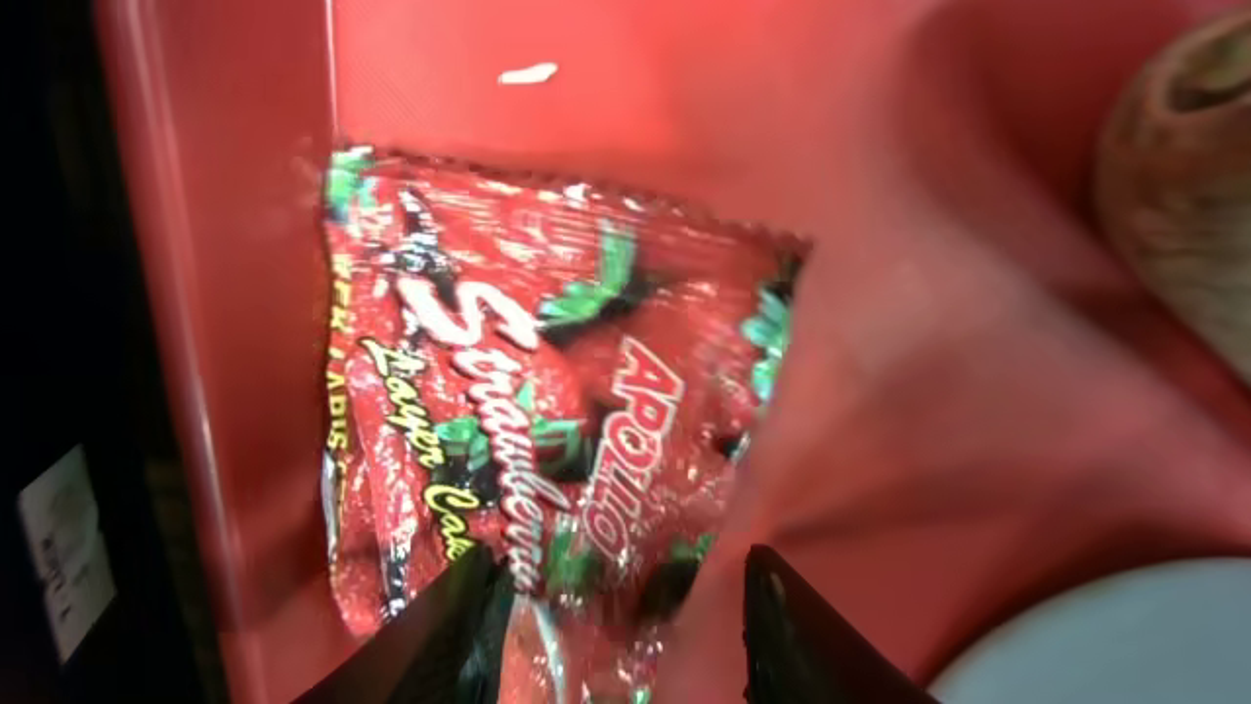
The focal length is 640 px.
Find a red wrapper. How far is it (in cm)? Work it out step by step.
Position in the image: (561, 315)
Edge pixels: (328, 406), (731, 473)
Apparent size = √((731 - 328)² + (473 - 406)²) = 409 px
Actual size ≈ 5.8 cm
Depth = focal length · actual size / apparent size = 640 · 5.8 / 409 = 9.1 cm
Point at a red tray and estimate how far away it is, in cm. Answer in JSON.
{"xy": [1001, 456], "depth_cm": 10.1}
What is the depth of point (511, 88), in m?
0.073
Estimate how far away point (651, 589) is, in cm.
10.2
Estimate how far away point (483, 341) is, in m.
0.083
